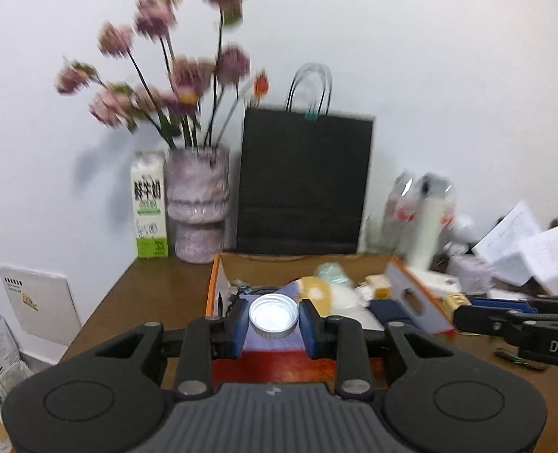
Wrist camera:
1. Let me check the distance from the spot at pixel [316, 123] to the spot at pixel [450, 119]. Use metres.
0.400m.
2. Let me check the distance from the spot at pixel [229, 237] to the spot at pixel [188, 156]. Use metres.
0.219m.
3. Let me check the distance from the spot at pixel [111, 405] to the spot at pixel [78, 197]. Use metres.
0.790m.
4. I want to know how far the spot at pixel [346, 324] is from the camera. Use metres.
0.097m.
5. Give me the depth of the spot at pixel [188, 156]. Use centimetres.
49.5cm.
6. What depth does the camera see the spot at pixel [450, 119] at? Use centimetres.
59.9cm.
